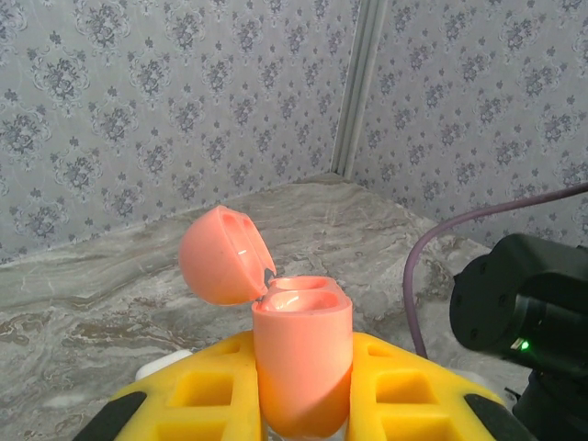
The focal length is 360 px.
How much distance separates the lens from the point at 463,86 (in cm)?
71.1

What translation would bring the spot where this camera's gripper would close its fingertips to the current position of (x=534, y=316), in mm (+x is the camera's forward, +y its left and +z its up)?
(85, -119, -13)

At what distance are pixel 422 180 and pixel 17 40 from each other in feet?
2.462

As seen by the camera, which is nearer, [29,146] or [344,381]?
[344,381]

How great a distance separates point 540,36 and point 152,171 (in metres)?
0.691

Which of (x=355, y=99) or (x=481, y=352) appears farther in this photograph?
(x=355, y=99)

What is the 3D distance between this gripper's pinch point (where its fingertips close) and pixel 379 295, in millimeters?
454

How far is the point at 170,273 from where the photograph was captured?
504mm

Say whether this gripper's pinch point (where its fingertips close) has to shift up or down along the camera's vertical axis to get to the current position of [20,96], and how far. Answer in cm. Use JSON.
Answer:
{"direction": "up", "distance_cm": 18.5}

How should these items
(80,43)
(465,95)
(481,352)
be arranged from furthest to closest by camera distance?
(465,95) > (80,43) > (481,352)

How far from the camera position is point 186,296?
0.470 metres

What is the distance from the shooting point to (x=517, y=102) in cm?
65.2

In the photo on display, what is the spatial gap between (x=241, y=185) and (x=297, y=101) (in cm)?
21.3

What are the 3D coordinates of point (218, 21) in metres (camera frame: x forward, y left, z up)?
(0.559, 0.116, 0.311)

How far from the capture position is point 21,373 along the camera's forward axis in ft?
1.145

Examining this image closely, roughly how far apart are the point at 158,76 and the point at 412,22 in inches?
21.16

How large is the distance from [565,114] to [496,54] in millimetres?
161

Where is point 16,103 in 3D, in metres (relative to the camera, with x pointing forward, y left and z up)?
(0.433, 0.335, 0.142)

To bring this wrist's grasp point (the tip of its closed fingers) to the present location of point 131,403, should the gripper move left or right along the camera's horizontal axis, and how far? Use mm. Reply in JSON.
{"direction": "left", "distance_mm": 30}

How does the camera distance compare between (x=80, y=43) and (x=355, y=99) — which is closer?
(x=80, y=43)

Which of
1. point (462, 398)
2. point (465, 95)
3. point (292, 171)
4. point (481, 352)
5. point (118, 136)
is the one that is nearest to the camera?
point (462, 398)

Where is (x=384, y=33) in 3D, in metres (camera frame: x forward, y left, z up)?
(0.796, -0.205, 0.416)

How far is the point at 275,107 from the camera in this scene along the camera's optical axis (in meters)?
0.725

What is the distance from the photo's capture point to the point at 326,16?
71.4 centimetres

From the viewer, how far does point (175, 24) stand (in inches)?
20.27

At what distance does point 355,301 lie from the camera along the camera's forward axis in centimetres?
50.4
